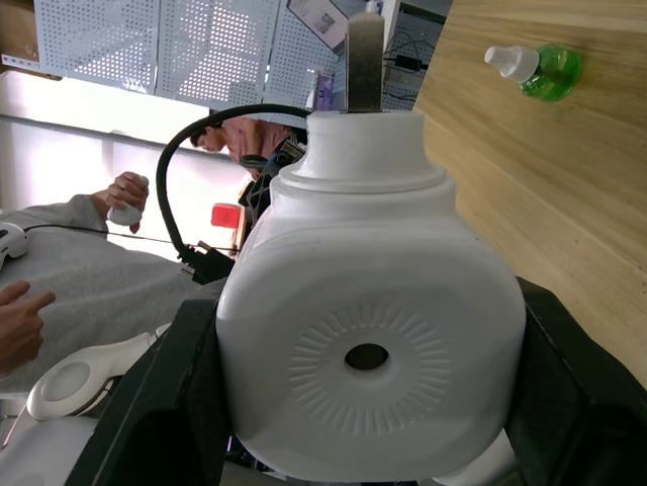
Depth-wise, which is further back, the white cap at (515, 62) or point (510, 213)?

Point (510, 213).

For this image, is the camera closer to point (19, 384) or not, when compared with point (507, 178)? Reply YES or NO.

NO

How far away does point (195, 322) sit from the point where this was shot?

About 7.1 centimeters from the camera.

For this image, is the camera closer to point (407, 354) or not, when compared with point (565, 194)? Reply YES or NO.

YES

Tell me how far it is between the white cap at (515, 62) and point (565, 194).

Somewhere around 12.1 centimeters.

